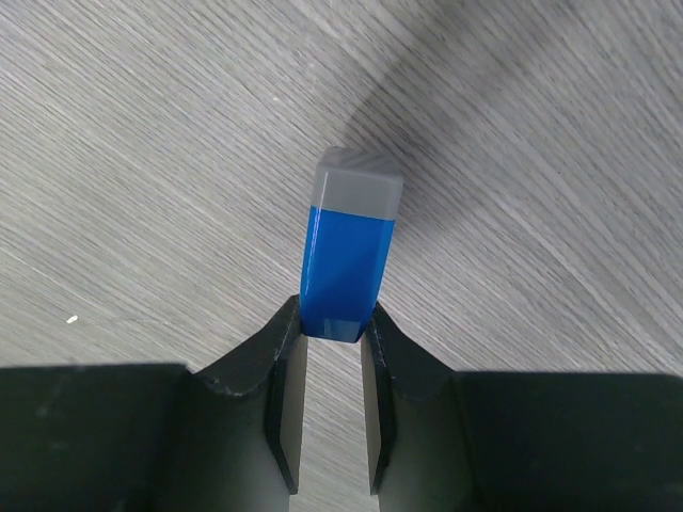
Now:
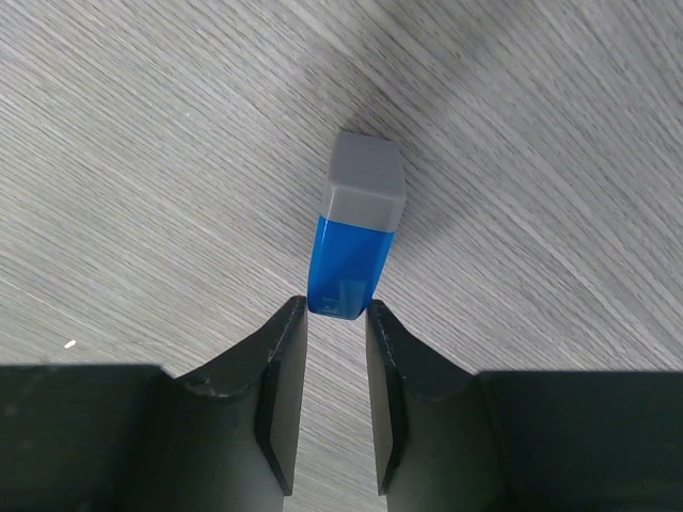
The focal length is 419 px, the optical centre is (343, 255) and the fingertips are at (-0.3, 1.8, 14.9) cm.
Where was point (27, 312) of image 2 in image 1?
[32, 285]
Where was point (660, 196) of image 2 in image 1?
[650, 186]
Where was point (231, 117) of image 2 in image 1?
[223, 98]
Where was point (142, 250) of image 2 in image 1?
[140, 227]
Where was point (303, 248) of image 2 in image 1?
[293, 229]
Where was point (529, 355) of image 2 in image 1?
[520, 347]
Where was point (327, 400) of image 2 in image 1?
[318, 386]
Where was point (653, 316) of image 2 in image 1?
[646, 311]
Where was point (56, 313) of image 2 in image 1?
[59, 288]
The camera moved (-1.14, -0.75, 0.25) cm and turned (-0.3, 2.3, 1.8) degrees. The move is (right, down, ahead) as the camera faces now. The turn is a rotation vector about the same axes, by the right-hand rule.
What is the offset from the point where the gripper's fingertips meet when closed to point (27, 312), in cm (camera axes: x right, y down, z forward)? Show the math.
Same point in image 1: (32, 285)
Lens distortion: small
Corrected for the turn = (32, 285) rotated by (0.3, -2.3, -1.8) degrees = (6, 294)
Shift in x = 6 - 27 = -21 px
Pixels from centre = 6 - 343 = -337 px
Depth = (focal length × move right - pixels from centre × move ahead) / shift = (419 × (-1.14) - (-337) × 0.25) / (-21) = (-477.66 - (-84.25)) / (-21) = -393.41 / (-21) = 18.7 cm
Right of the camera ≈ -14.3 cm
Down from the camera ≈ 2.6 cm
From the fingertips = (right, down, depth) - fingertips = (-14.3, 2.6, 18.7) - (-0.3, 1.8, 14.9) = (-14.0, 0.8, 3.8) cm
Between the fingers? no
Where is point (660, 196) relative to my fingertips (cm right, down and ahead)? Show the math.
Same point in image 1: (650, 186)
Lens distortion: small
Corrected for the turn = (650, 186) rotated by (0.3, -2.3, -1.8) degrees = (623, 177)
Shift in x = 623 - 660 = -37 px
Pixels from centre = 623 - 343 = 280 px
Depth = (focal length × move right - pixels from centre × move ahead) / shift = (419 × (-1.14) - 280 × 0.25) / (-37) = (-477.66 - 70) / (-37) = -547.66 / (-37) = 14.8 cm
Right of the camera ≈ 11.4 cm
Down from the camera ≈ -2.1 cm
From the fingertips = (right, down, depth) - fingertips = (11.4, -2.1, 14.8) - (-0.3, 1.8, 14.9) = (11.7, -3.9, -0.1) cm
Between the fingers? no
